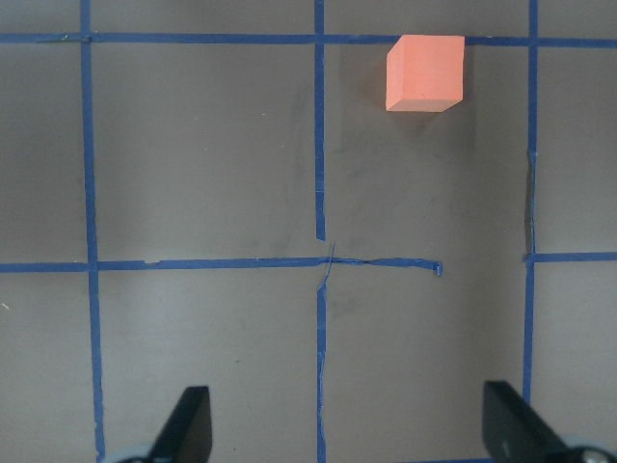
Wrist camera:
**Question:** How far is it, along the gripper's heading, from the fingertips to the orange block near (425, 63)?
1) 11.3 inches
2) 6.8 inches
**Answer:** 1

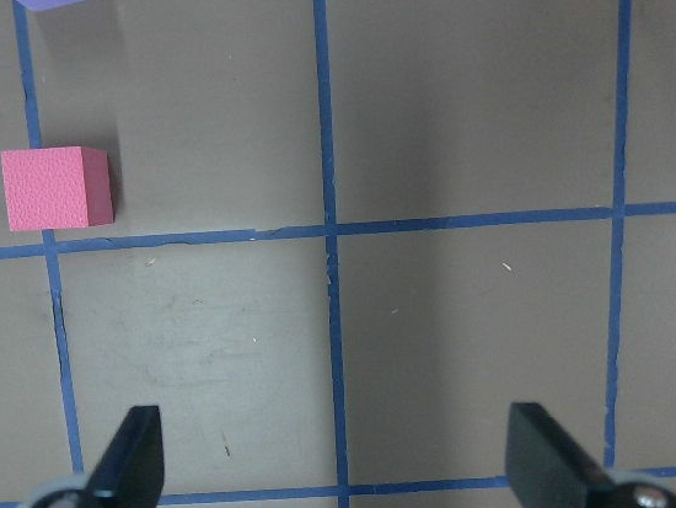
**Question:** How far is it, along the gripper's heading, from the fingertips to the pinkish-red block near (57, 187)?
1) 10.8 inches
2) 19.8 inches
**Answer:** 1

